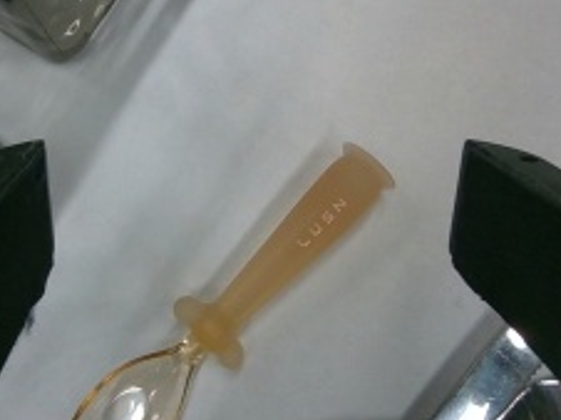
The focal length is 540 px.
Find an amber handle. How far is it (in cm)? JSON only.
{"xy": [348, 187], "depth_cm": 17.6}
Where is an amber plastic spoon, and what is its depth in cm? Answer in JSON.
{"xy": [135, 398], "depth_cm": 16.9}
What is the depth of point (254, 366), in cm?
17.2
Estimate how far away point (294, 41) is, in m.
0.20
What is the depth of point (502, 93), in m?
0.19
